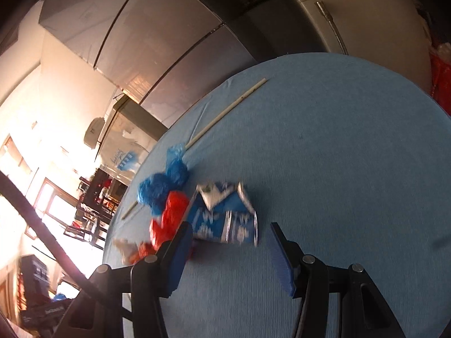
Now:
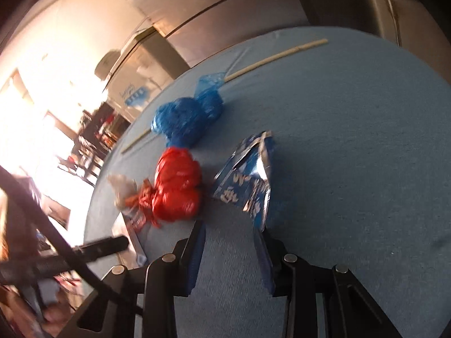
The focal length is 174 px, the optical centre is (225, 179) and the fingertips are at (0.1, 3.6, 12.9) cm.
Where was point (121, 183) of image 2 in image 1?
[124, 245]
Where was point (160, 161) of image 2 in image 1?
[150, 224]
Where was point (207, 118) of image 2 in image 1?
[176, 185]
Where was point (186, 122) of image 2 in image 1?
[160, 193]
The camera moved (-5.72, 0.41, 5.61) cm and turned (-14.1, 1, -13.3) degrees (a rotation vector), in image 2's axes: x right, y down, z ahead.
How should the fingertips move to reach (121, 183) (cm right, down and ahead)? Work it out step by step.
Match in image 1: (124, 245)
Lens distortion: too large to triangulate
Depth ~ 23.9 cm
Right of the camera ~ -16.4 cm
Down from the camera ~ 0.7 cm
Offset = (right, down, depth) - fingertips = (-16.4, 0.7, 23.9) - (0.1, 3.6, 12.9) = (-16.5, -2.9, 11.0) cm
Between the fingers? no
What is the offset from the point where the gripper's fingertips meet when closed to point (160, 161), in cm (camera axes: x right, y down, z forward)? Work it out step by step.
Match in image 1: (150, 224)
Lens distortion: too large to triangulate
Depth ~ 17.4 cm
Right of the camera ~ -6.9 cm
Down from the camera ~ -1.8 cm
Offset = (right, down, depth) - fingertips = (-6.9, -1.8, 17.4) - (0.1, 3.6, 12.9) = (-7.0, -5.4, 4.5) cm
Between the fingers? no
